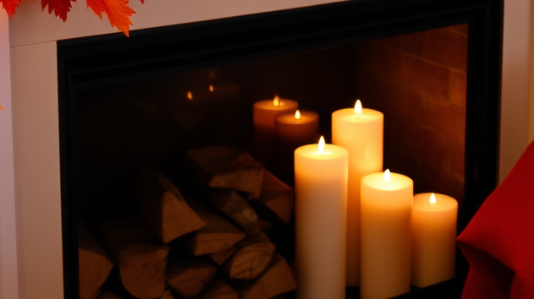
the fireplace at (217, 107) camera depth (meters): 2.46
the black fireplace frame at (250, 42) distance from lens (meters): 2.30
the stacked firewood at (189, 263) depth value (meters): 2.41
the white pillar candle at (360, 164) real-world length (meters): 0.32
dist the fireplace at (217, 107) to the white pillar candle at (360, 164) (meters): 0.28
